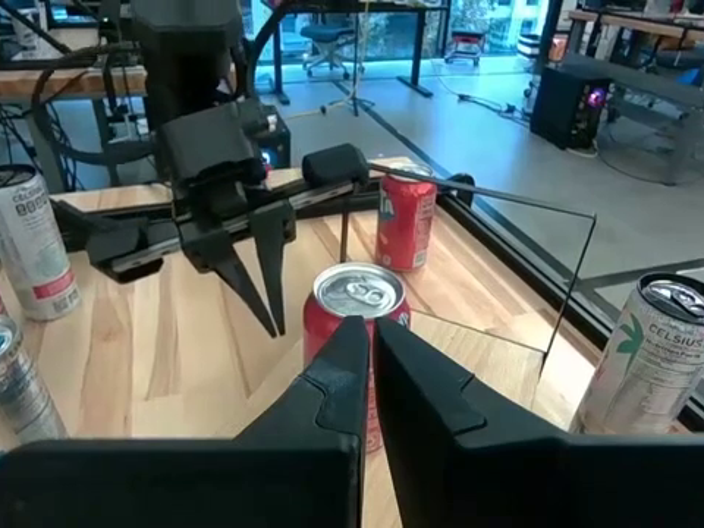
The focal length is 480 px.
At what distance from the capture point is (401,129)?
3716 millimetres

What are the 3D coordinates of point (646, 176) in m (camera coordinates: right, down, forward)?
(1.863, -0.554, 3.109)

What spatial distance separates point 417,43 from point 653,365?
503.5 centimetres

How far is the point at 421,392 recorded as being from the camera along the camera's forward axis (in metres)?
0.071

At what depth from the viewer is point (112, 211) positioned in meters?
0.668

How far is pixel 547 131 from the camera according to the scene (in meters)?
3.577

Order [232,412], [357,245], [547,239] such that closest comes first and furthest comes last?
[232,412] < [357,245] < [547,239]

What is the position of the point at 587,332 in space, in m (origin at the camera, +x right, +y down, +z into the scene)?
(0.245, 0.071, 0.511)

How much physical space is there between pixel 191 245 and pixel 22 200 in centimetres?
24.3

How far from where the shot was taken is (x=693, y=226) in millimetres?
2562

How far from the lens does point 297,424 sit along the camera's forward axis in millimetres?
61

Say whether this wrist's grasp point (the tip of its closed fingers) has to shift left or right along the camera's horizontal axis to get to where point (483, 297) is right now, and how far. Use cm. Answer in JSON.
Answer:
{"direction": "right", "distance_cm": 14.6}

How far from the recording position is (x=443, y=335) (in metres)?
0.439

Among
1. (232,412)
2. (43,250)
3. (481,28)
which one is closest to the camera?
(232,412)

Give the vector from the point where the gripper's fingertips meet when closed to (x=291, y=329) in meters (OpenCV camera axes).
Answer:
(-0.070, 0.050, 0.392)

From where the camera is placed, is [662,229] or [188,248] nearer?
[188,248]

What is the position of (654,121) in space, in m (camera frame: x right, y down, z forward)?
(2.034, -0.962, 3.294)

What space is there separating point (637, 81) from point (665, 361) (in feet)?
11.688

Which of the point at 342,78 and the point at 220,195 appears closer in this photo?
the point at 220,195

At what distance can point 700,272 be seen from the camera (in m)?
2.195

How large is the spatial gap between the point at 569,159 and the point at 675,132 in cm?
65.6

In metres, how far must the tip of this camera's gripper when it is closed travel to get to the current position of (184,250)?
0.214

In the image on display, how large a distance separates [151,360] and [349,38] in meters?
4.836

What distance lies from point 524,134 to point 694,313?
3.787 metres

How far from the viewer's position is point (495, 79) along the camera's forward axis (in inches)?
193.53

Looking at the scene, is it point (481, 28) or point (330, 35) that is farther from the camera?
point (481, 28)

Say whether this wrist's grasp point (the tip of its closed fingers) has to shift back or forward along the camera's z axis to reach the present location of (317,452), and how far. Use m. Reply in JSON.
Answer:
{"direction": "back", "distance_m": 0.074}
